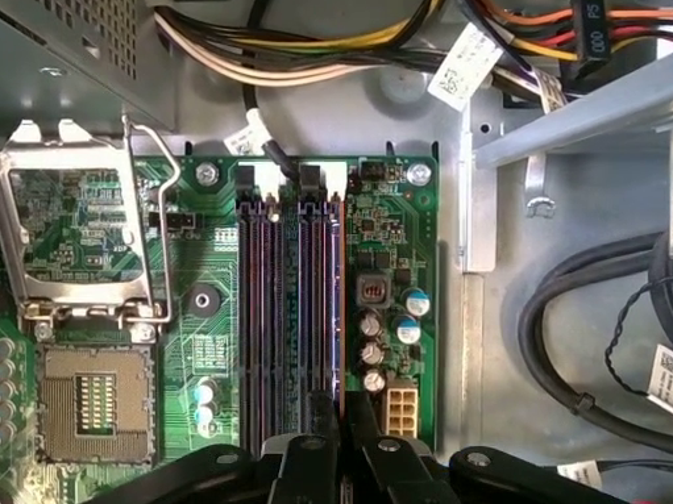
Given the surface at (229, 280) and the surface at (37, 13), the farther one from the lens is the surface at (229, 280).
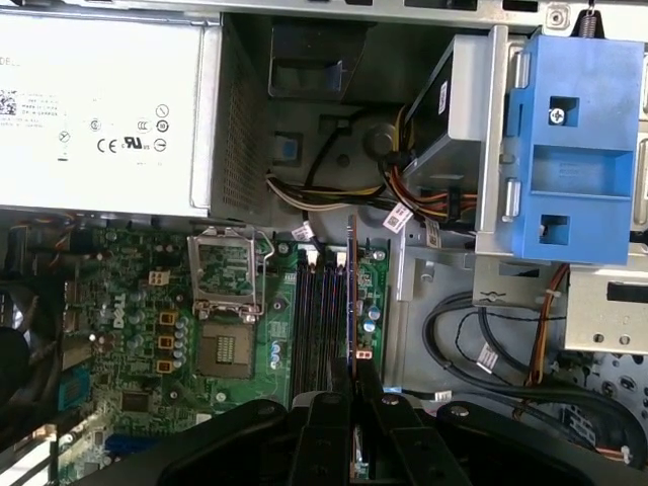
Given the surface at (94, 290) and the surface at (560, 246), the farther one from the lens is the surface at (94, 290).
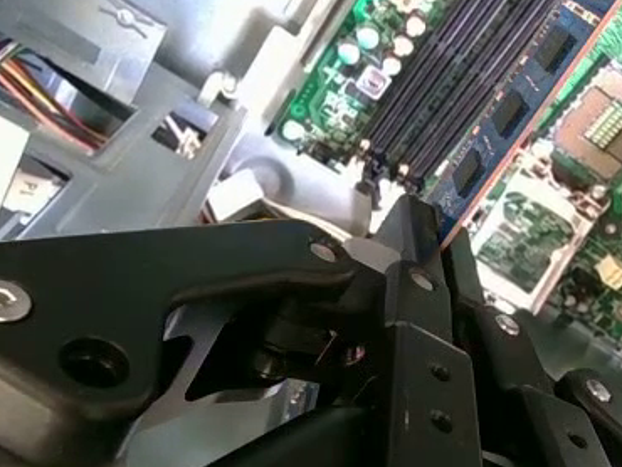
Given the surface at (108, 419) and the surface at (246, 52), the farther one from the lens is the surface at (246, 52).
